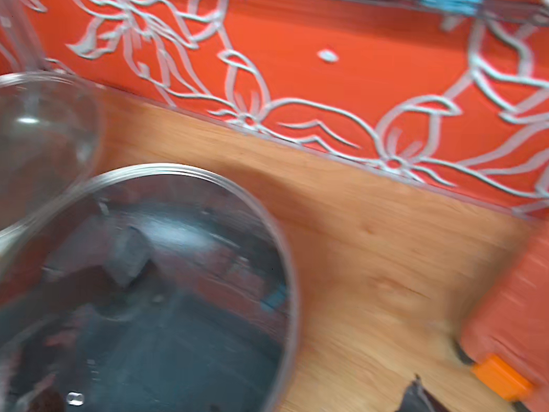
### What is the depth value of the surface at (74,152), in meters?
0.493 meters

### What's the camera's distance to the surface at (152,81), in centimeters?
61.4 centimeters

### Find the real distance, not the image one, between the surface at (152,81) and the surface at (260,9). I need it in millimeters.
263 millimeters

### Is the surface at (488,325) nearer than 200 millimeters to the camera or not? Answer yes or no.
No

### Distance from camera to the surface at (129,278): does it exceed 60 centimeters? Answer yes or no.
No

